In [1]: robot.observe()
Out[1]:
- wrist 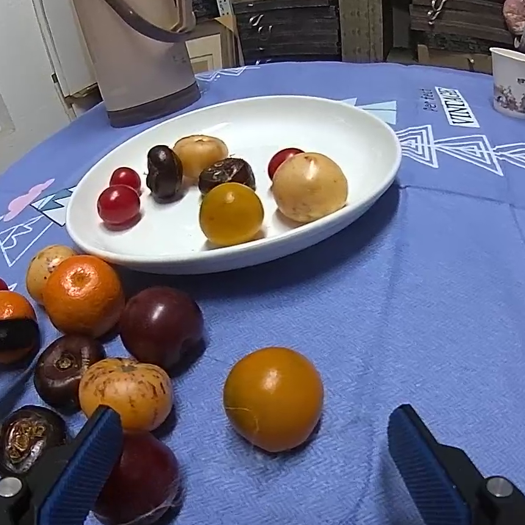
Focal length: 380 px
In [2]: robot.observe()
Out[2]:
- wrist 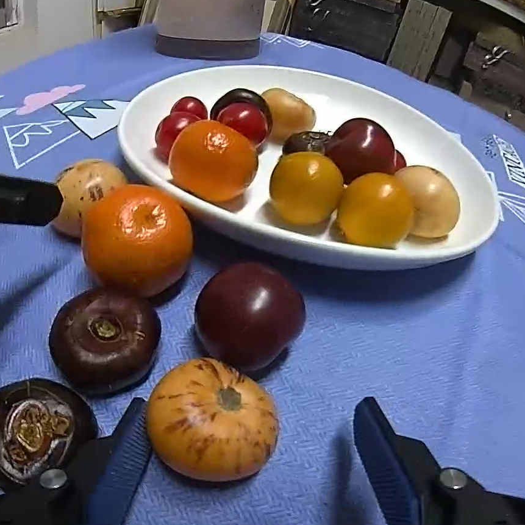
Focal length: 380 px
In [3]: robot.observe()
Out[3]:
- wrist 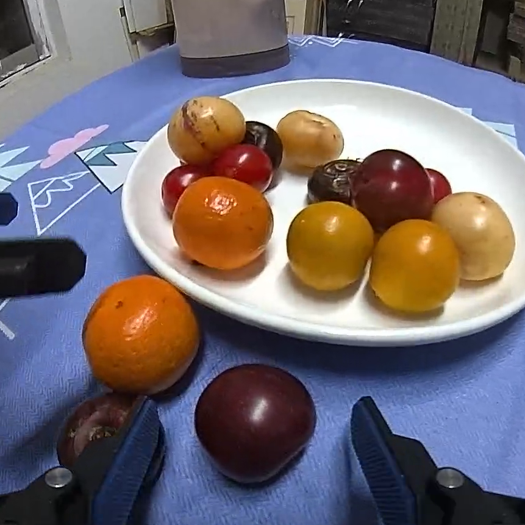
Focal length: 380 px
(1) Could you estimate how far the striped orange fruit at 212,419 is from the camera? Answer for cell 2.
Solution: The distance between the lens and the striped orange fruit at 212,419 is 9.8 centimeters.
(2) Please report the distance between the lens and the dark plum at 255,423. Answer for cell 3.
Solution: The depth of the dark plum at 255,423 is 10.9 centimeters.
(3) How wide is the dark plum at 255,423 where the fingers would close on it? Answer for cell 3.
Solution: The true width of the dark plum at 255,423 is 3.8 centimeters.
